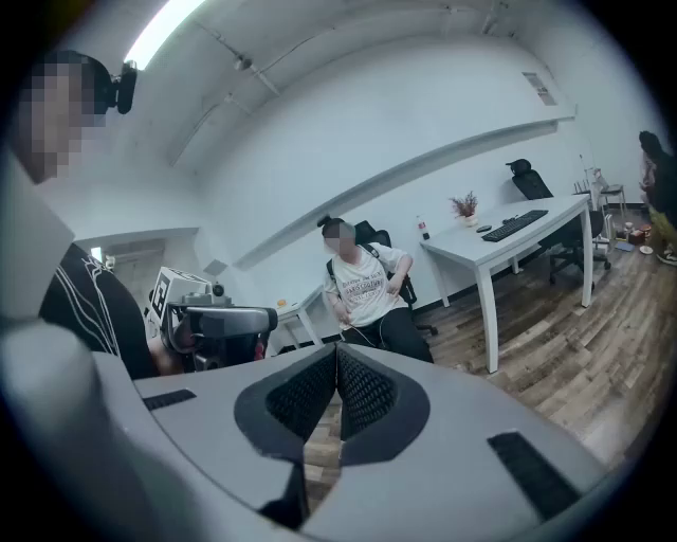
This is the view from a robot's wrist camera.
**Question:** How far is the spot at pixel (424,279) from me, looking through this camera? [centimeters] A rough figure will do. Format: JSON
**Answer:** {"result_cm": 148}

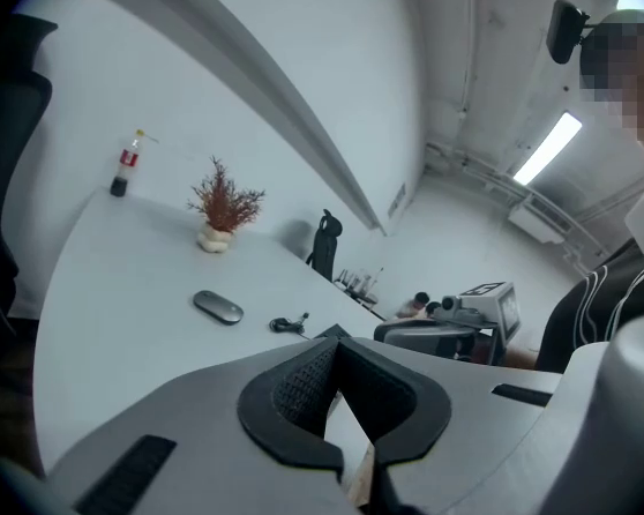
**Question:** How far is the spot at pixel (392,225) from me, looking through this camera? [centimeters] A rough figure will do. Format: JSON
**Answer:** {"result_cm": 295}

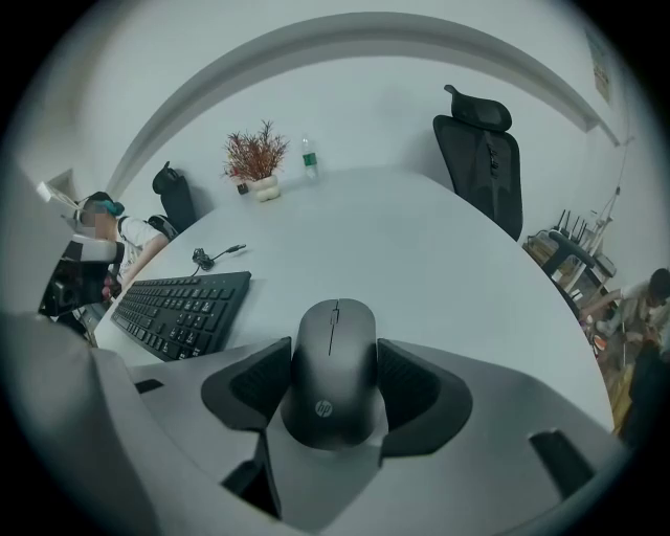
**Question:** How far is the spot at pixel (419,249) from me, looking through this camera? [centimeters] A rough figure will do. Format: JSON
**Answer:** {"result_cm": 19}

